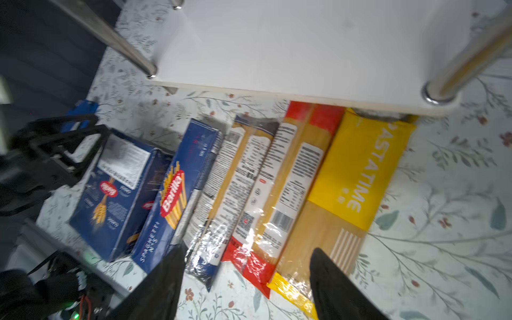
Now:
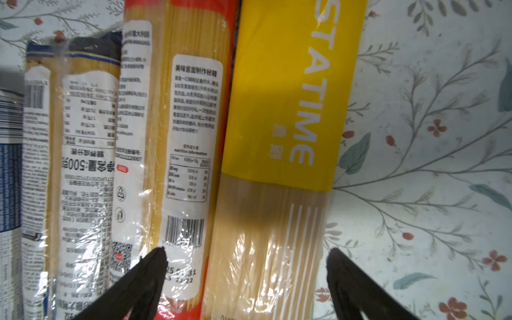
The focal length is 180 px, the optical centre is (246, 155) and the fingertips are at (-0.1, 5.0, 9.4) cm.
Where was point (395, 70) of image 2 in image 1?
[420, 182]
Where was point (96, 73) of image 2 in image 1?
[264, 138]
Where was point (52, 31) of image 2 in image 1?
[244, 111]
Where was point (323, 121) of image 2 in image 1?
[369, 193]
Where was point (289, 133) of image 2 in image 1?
[349, 193]
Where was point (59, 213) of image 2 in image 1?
[226, 190]
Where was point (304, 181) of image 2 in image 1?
[352, 219]
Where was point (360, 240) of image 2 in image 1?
[381, 273]
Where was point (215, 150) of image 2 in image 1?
[308, 188]
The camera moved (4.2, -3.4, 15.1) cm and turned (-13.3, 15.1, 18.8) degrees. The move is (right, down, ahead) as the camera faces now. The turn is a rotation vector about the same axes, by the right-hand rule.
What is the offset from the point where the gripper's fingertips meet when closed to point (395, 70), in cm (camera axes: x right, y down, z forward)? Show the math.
Same point in image 1: (420, 182)
Lens distortion: small
Corrected for the turn = (420, 182) rotated by (13.3, -15.1, -18.8) degrees = (342, 98)
Disparity in x = 342 - 395 = -53 px
Pixels from centre = 342 - 246 = 96 px
Depth = (focal length × move right - pixels from centre × move ahead) / disparity = (180 × 4.2 - 96 × 15.1) / (-53) = (756 - 1449.6) / (-53) = -693.6 / (-53) = 13.1 cm
Right of the camera ≈ 10.9 cm
Down from the camera ≈ -5.8 cm
From the fingertips = (right, down, depth) - fingertips = (10.9, -5.8, 13.1) - (-0.1, 5.0, 9.4) = (11.0, -10.8, 3.7) cm
Between the fingers? no
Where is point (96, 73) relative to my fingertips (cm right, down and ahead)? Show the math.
Same point in image 1: (264, 138)
Lens distortion: small
Corrected for the turn = (264, 138) rotated by (13.3, -15.1, -18.8) degrees = (202, 97)
Disparity in x = 202 - 96 = 106 px
Pixels from centre = 202 - 246 = -44 px
Depth = (focal length × move right - pixels from centre × move ahead) / disparity = (180 × 4.2 - (-44) × 15.1) / 106 = (756 - (-664.4)) / 106 = 1420.4 / 106 = 13.4 cm
Right of the camera ≈ -11.2 cm
Down from the camera ≈ -5.8 cm
From the fingertips = (right, down, depth) - fingertips = (-11.2, -5.8, 13.4) - (-0.1, 5.0, 9.4) = (-11.1, -10.8, 4.0) cm
Between the fingers? no
